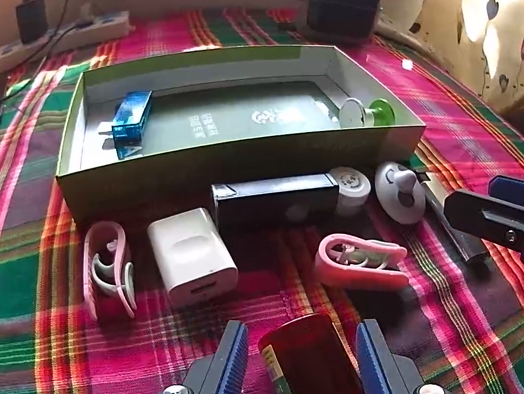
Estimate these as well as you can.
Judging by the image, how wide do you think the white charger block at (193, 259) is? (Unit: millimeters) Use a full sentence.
The white charger block at (193, 259) is approximately 31 mm in width.
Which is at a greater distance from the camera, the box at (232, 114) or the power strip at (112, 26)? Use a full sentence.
Checking the box at (232, 114) against the power strip at (112, 26), the farther from the camera turns out to be the power strip.
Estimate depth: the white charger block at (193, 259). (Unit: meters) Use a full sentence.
From where the picture was taken, the white charger block at (193, 259) is about 0.139 m away.
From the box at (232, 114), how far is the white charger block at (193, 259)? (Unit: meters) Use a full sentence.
The Euclidean distance from the box at (232, 114) to the white charger block at (193, 259) measures 0.150 m.
